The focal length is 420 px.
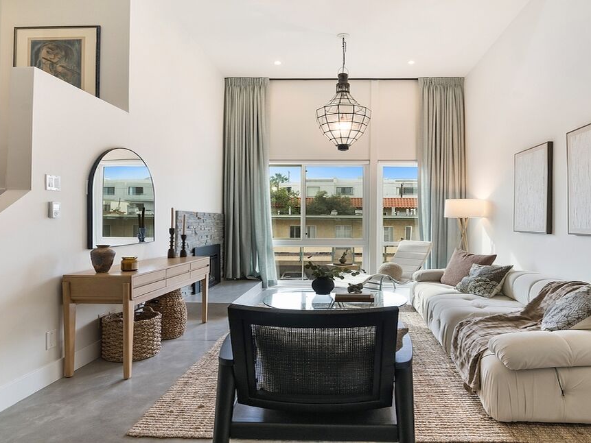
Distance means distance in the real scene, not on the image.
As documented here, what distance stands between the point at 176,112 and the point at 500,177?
12.1ft

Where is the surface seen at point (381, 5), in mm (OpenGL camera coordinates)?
(846, 2095, -3971)

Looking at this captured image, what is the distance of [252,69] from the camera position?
5.93m

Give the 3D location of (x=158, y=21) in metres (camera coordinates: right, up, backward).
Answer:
(-1.29, 1.90, -4.12)

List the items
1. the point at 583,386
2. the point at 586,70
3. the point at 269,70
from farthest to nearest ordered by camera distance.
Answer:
1. the point at 269,70
2. the point at 586,70
3. the point at 583,386

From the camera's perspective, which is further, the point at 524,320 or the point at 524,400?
the point at 524,320

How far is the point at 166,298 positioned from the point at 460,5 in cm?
386

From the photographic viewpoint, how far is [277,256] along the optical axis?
21.0 ft

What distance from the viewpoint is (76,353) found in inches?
118

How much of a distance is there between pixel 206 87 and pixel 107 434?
4454 mm

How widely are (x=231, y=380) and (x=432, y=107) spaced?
17.9 feet

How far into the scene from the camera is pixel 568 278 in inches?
122

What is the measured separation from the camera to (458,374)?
268 centimetres

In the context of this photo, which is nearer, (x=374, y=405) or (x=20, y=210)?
(x=374, y=405)

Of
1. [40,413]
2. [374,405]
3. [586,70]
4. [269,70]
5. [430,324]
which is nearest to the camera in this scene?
[374,405]

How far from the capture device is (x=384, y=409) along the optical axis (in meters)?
1.40

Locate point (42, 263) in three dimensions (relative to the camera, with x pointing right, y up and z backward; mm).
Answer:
(-1525, -258, -2710)

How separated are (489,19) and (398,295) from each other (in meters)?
3.02

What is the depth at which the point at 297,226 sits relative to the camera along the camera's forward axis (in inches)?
250

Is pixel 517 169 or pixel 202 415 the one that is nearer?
pixel 202 415

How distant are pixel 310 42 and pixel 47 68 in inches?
105

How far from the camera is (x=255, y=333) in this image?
129 centimetres

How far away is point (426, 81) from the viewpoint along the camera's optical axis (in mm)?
5867
